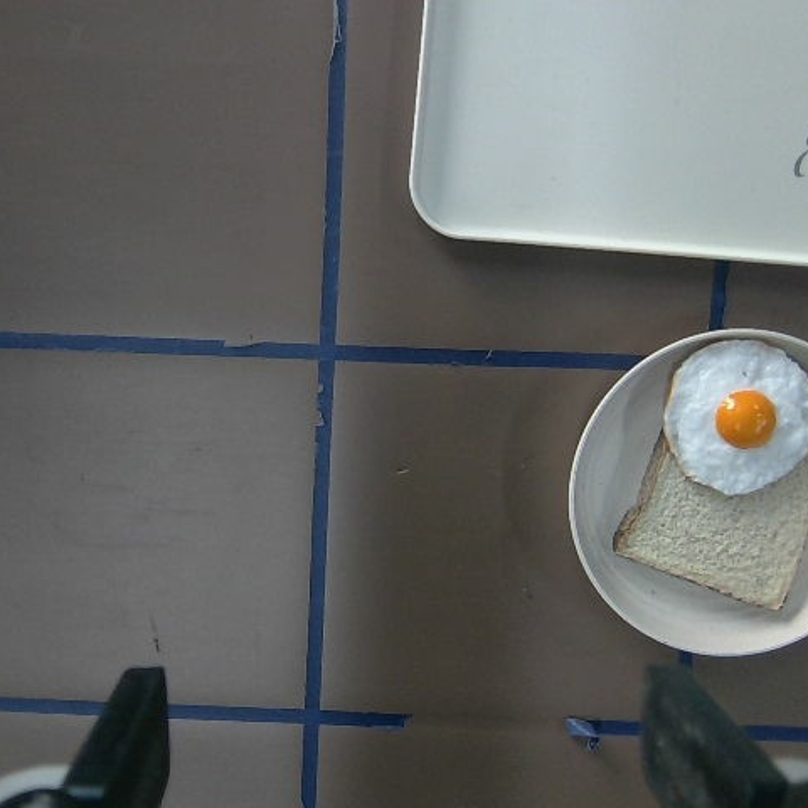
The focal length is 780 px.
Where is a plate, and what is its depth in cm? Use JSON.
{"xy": [679, 613], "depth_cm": 48.7}
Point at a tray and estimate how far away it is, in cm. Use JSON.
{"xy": [701, 127], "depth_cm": 47.1}
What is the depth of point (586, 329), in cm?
48.4
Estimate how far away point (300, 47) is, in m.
0.470
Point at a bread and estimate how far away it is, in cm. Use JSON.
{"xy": [734, 546], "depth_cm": 47.6}
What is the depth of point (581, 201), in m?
0.475
